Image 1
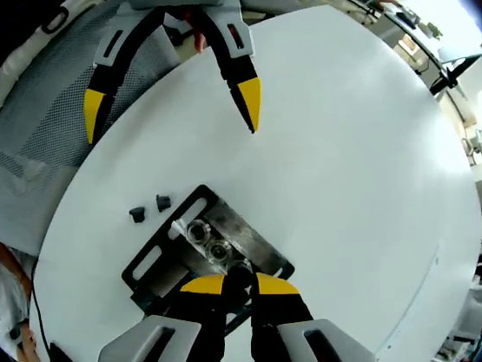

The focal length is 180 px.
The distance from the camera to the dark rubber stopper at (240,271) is 119 mm.
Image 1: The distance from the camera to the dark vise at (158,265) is 171 mm.
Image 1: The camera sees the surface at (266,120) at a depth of 219 mm.
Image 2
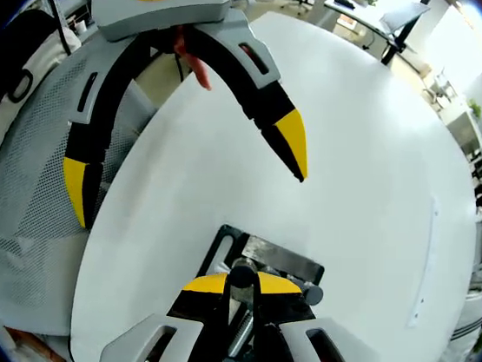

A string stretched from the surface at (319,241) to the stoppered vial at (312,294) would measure 89 mm.
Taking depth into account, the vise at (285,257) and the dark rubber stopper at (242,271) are 64 mm apart.
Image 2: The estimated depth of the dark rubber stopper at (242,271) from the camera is 114 mm.
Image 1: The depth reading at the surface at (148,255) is 177 mm.
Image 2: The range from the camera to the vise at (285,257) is 161 mm.
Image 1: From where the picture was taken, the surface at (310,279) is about 183 mm away.
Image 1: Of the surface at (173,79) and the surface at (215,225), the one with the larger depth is the surface at (173,79).
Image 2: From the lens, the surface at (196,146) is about 236 mm away.
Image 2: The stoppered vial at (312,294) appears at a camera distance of 133 mm.
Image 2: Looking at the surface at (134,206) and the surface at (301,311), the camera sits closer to the surface at (301,311).
